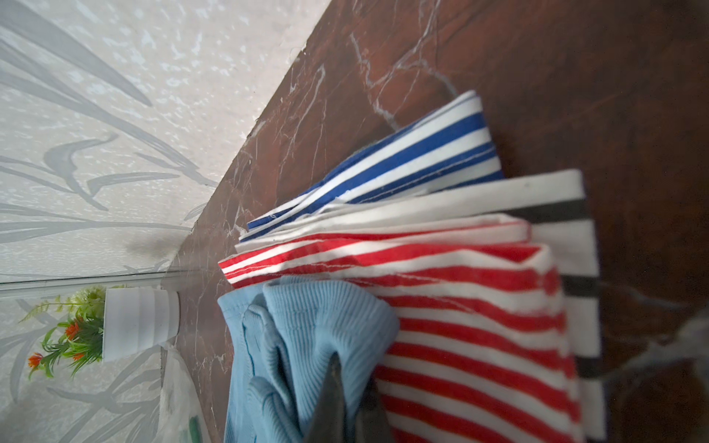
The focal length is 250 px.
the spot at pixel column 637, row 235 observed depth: 7.0 centimeters.
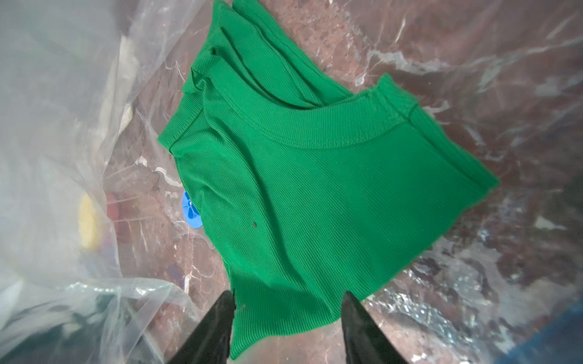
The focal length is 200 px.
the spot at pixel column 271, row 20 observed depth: 18.0 centimeters.
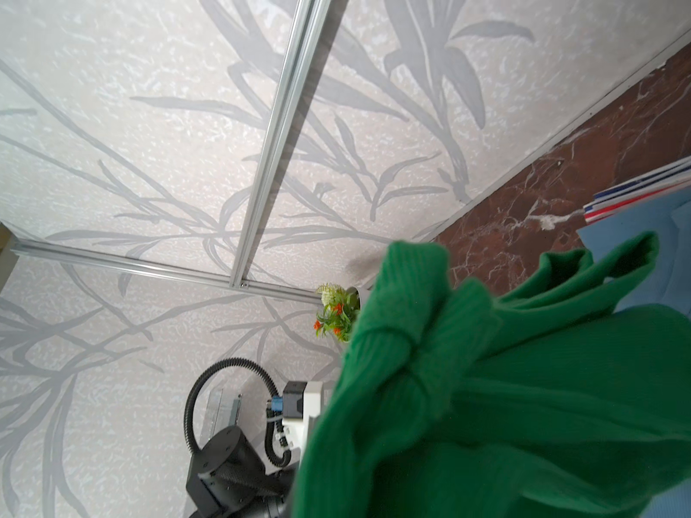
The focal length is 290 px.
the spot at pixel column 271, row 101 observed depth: 42.0 centimeters.
